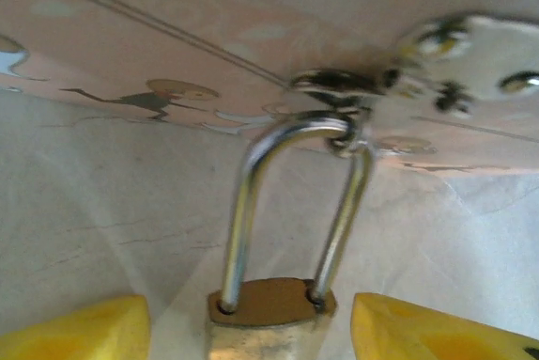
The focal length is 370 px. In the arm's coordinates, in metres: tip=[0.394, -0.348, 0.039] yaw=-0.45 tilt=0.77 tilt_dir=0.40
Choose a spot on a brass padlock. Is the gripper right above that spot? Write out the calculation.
Brass padlock: pixel (266, 328)
Spot straight below the gripper: (249, 313)
Gap right in the picture ≈ -0.005 m (measured parallel to the ground, though from here the point appears right of the landing spot)
Gap up in the picture ≈ 0.001 m
Picture right, in the arm's axes = (cos(yaw), sin(yaw)) = (cos(-0.45), sin(-0.45)) = (0.900, -0.435)
Picture up, in the arm's axes = (-sin(yaw), cos(yaw)) = (0.435, 0.900)
Move = gap right × picture right + gap up × picture up = -0.005 × (0.900, -0.435) + 0.001 × (0.435, 0.900) = (-0.004, 0.003) m
Goal = tip + move = (0.394, -0.348) + (-0.004, 0.003) = (0.390, -0.345) m
Distance to move = √((-0.004)² + 0.003²) = 0.005 m
Lined up (within 0.02 m)? 0.005 < 0.02, so yes
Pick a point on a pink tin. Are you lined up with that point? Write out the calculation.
Pink tin: pixel (187, 33)
Spot straight below the gripper: (249, 313)
Gap right in the picture ≈ -0.034 m
Gap up in the picture ≈ 0.048 m
Picture right, in the arm's axes = (cos(yaw), sin(yaw)) = (cos(-0.45), sin(-0.45)) = (0.900, -0.435)
Picture up, in the arm's axes = (-sin(yaw), cos(yaw)) = (0.435, 0.900)
Move = gap right × picture right + gap up × picture up = -0.034 × (0.900, -0.435) + 0.048 × (0.435, 0.900) = (-0.010, 0.058) m
Goal = tip + move = (0.394, -0.348) + (-0.010, 0.058) = (0.384, -0.290) m
Distance to move = √((-0.010)² + 0.058²) = 0.059 m
Lined up (within 0.02 m)? 0.059 ≥ 0.02, so no
